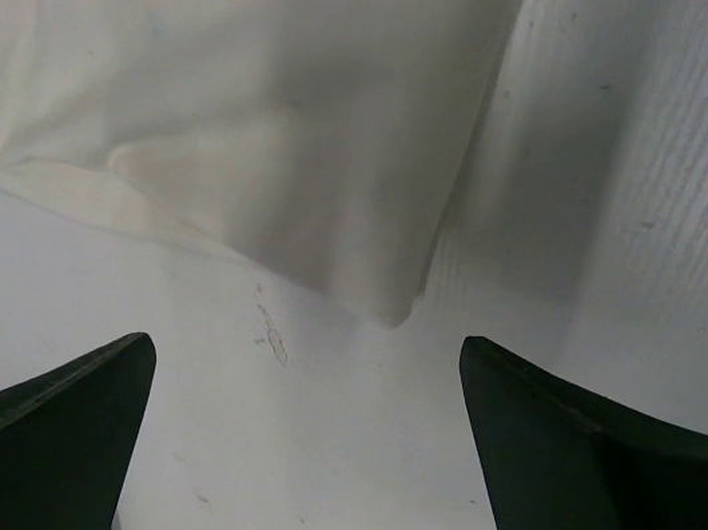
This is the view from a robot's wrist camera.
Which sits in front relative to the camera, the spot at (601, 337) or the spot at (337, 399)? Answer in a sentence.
The nearer to the camera, of the spot at (601, 337) and the spot at (337, 399), is the spot at (601, 337).
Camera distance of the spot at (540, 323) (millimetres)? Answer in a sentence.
The z-distance from the camera to the spot at (540, 323) is 172 mm.
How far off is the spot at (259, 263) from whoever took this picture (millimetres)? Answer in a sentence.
The spot at (259, 263) is at a depth of 201 mm.
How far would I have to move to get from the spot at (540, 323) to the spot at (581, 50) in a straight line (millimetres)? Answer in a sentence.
The vector from the spot at (540, 323) to the spot at (581, 50) has a length of 82 mm.
